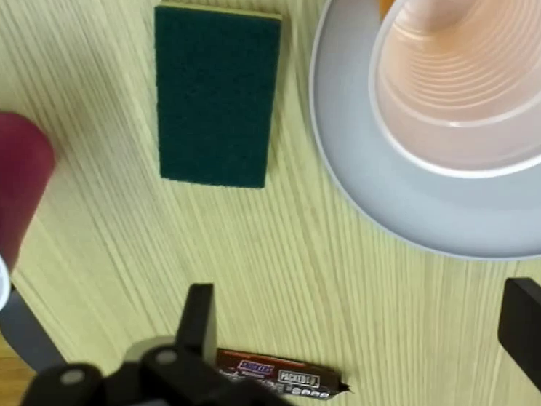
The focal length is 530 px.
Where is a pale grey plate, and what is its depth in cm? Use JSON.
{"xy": [536, 212], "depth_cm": 36.5}
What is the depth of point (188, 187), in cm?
37.7
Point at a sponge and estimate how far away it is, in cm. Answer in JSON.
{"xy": [216, 43], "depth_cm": 30.0}
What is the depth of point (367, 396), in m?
0.507
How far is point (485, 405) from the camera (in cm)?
50.2
